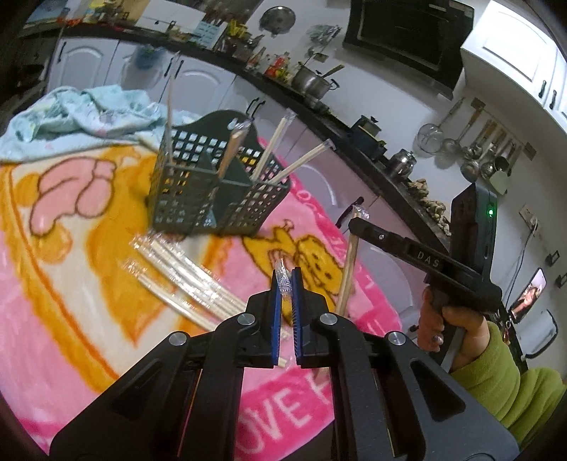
[request] Guess how far point 199,152 is from the lens.
[reply] 27.0 cm
[request] please estimate depth for point 254,39
[reply] 133.9 cm
[request] Point 286,134 is how far from the camera?
[reply] 84.0 cm
[request] Report the depth value at point 168,144.
[reply] 19.3 cm
